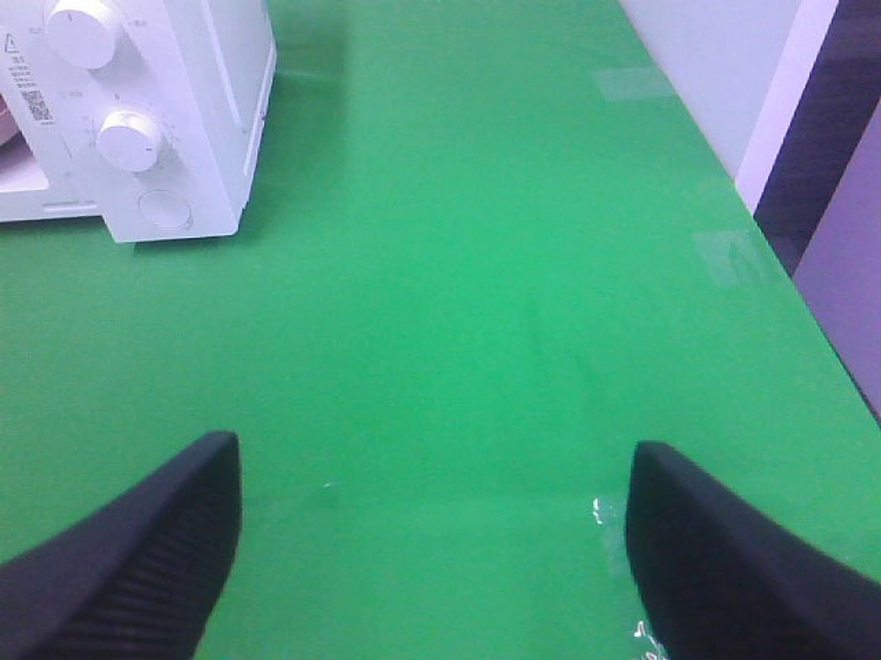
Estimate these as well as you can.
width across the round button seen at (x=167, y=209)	3.3 cm
